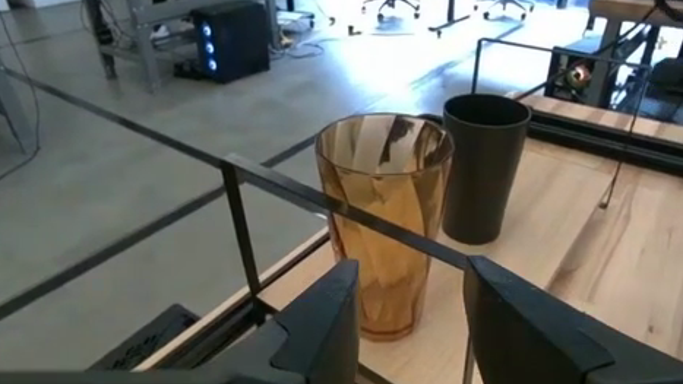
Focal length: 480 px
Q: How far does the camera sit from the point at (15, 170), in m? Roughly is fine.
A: 2.33 meters
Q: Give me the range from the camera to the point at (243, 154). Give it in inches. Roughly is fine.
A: 95 inches
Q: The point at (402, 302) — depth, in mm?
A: 342 millimeters
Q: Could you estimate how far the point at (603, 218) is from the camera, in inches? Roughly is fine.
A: 22 inches
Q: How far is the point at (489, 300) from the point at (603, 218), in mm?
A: 543 millimeters
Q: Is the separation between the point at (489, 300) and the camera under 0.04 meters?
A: no
